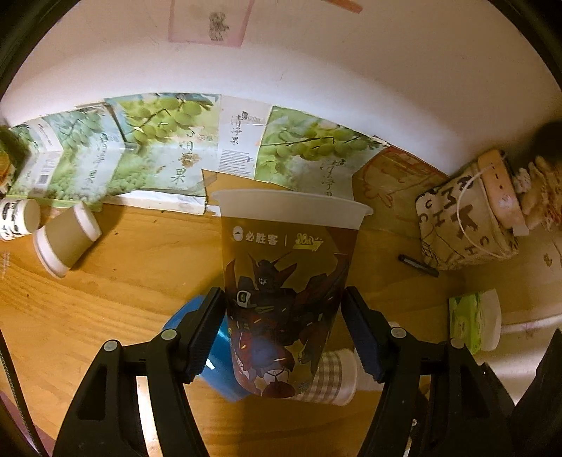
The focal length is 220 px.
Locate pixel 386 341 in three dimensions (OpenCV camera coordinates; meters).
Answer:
(0.041, 0.042, 0.071)

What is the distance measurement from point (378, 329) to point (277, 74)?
0.218 meters

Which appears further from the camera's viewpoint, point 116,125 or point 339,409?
point 339,409

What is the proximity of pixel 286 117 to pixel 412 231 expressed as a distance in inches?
11.47

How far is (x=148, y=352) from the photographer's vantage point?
2.36 inches

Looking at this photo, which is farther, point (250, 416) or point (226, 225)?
point (250, 416)

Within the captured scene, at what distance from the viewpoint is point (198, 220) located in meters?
0.251

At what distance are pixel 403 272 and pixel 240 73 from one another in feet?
1.177

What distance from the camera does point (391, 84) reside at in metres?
0.160

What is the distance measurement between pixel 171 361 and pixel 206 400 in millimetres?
203

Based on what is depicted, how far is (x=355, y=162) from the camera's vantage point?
0.965 ft

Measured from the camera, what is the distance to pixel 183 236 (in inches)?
9.48

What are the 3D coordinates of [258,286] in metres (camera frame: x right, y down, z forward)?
(-0.010, 0.022, 0.088)

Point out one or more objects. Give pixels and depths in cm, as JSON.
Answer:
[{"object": "wooden table", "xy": [140, 281], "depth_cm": 21.0}, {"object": "tall printed paper cup", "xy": [286, 281], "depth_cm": 8.5}, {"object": "blue cup", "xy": [221, 364], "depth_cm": 16.1}]

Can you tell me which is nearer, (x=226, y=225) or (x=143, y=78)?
(x=226, y=225)

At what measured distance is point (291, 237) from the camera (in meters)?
0.082

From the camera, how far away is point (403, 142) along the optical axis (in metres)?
0.237

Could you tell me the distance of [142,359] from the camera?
61 millimetres
